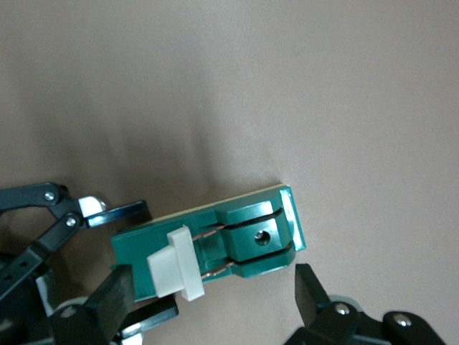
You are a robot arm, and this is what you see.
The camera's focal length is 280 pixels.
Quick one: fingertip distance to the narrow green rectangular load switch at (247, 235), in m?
About 0.032 metres.
